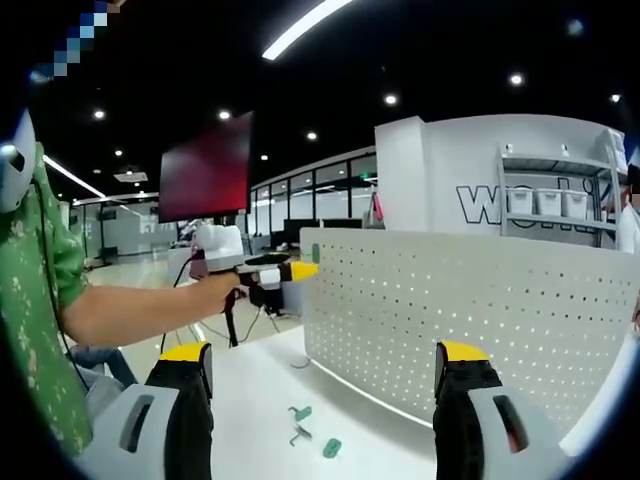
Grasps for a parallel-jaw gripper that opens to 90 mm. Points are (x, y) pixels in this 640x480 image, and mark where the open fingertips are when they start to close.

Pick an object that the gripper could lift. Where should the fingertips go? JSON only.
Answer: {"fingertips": [[297, 406], [310, 423]]}

